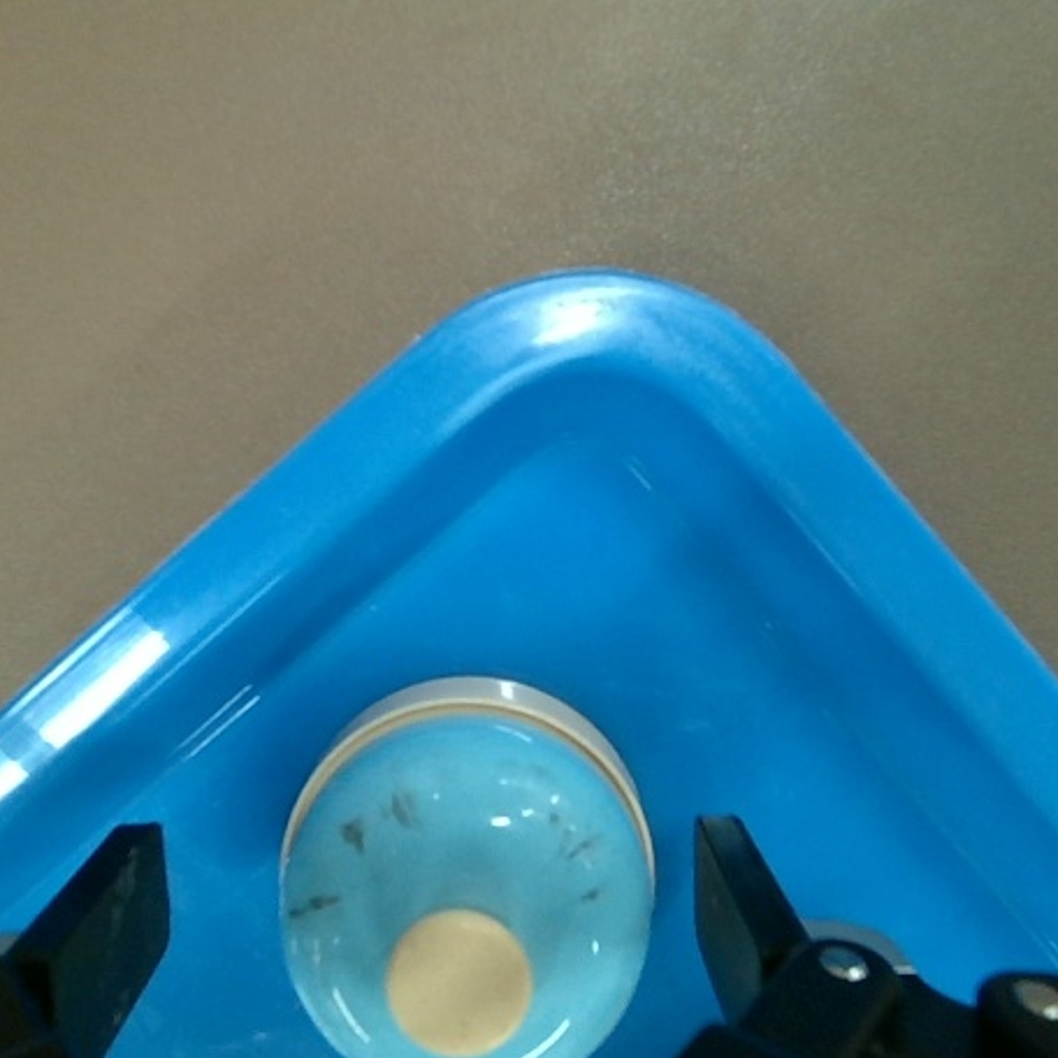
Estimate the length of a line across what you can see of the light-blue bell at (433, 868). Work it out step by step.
True size ≈ 5.9 cm
Opposite edges: (279, 868), (655, 868)
Size in pixels = 655 − 279 = 376 px
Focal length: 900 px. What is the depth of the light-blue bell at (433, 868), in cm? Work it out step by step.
Distance = focal length × true size / size in pixels = 900 × 5.9 / 376 = 14.1 cm
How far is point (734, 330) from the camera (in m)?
0.131
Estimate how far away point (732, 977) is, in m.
0.125
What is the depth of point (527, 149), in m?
0.163
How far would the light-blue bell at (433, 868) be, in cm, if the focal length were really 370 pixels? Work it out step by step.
Distance = focal length × true size / size in pixels = 370 × 5.9 / 376 = 5.8 cm
